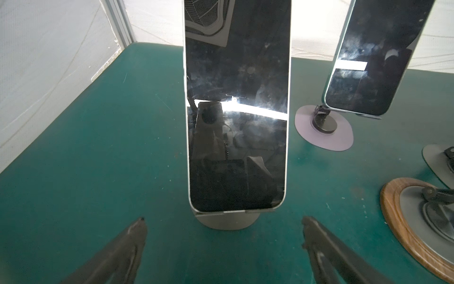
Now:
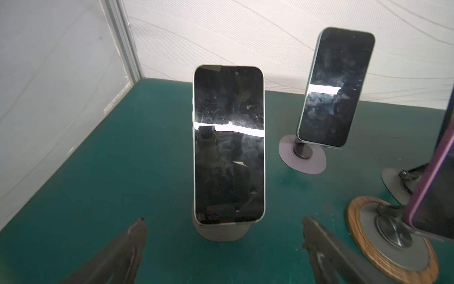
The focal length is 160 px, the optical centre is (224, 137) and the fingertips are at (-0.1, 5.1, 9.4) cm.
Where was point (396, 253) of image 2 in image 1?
[450, 249]
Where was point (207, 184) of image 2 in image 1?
[209, 169]
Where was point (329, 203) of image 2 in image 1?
[358, 185]
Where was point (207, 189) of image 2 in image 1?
[207, 174]
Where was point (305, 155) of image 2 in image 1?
[327, 128]
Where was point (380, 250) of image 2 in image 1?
[429, 244]
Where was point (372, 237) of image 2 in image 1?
[417, 228]
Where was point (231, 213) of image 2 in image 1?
[238, 199]
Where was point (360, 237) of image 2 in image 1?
[401, 227]
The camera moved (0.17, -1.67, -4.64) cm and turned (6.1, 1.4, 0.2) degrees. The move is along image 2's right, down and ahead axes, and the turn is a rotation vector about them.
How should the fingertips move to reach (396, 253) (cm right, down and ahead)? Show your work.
In image 1: (450, 249)
Lens distortion: small
Without the rotation = (450, 249) rotated by (-6.1, -1.4, -0.2) degrees = (457, 271)
Shift in x = 457 - 396 = 61 px
Pixels from centre = 457 - 224 = 233 px
Depth = (focal length · move right - pixels from centre · move ahead) / shift = (160 · 0.17 - 233 · (-4.64)) / 61 = (27.2 - (-1081.12)) / 61 = 1108.32 / 61 = 18.2 cm
Right of the camera ≈ 19.7 cm
Down from the camera ≈ 12.4 cm
From the fingertips = (right, down, depth) - fingertips = (19.7, 12.4, 18.2) - (-0.1, 5.1, 9.4) = (19.8, 7.3, 8.8) cm
Is that point where the fingertips would close? no
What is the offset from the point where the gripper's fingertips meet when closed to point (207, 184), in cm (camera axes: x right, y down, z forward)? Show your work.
In image 1: (209, 169)
Lens distortion: small
Without the rotation = (209, 169) rotated by (-6.1, -1.4, -0.2) degrees = (205, 187)
Shift in y = 187 - 184 = 3 px, too small to triangulate
Depth ≈ 15.6 cm
Right of the camera ≈ -1.6 cm
Down from the camera ≈ 4.3 cm
From the fingertips = (right, down, depth) - fingertips = (-1.6, 4.3, 15.6) - (-0.1, 5.1, 9.4) = (-1.5, -0.8, 6.2) cm
Is that point where the fingertips would close? no
